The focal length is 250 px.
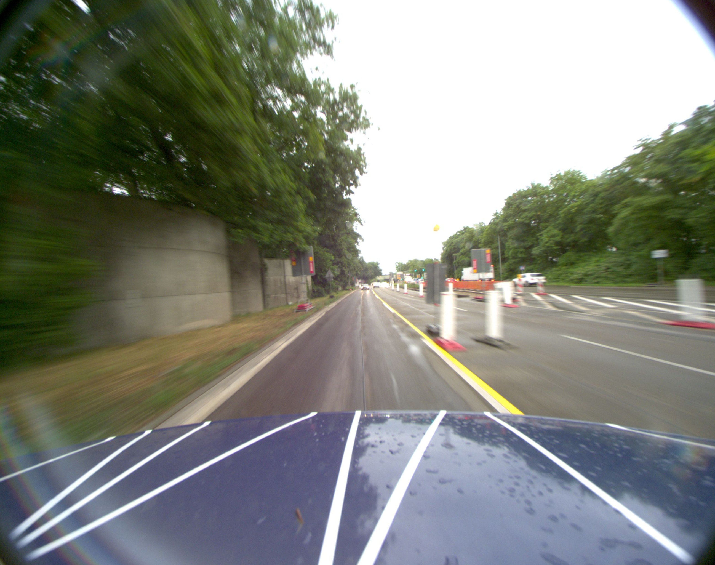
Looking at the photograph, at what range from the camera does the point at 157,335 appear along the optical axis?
7567 millimetres

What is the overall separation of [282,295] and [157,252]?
1365 centimetres

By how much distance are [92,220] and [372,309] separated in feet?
40.4

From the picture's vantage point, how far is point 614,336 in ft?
21.7

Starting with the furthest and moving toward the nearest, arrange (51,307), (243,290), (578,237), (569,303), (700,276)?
(578,237), (700,276), (569,303), (243,290), (51,307)

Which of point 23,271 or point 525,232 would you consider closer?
point 23,271

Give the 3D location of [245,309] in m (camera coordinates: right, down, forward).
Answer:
(-5.84, 1.23, 12.97)

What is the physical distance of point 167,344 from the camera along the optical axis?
690 centimetres

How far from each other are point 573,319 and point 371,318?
7737 mm

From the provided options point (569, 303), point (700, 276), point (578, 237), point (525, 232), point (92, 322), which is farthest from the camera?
point (525, 232)

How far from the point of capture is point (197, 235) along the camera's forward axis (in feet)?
28.4

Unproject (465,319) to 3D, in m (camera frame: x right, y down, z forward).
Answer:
(4.48, 1.42, 10.52)

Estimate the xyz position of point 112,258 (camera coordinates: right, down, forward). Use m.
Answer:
(-6.89, -0.74, 7.03)

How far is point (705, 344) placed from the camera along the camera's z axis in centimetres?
569

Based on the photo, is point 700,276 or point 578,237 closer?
point 700,276

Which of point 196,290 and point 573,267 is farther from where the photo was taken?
point 573,267

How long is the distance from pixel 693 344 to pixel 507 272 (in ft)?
153

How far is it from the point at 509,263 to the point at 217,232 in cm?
5013

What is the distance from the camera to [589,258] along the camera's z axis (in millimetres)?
32950

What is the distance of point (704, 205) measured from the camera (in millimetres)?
18994

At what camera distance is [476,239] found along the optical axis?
204 feet

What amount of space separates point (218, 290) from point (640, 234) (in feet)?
135

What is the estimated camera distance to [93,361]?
5467 mm
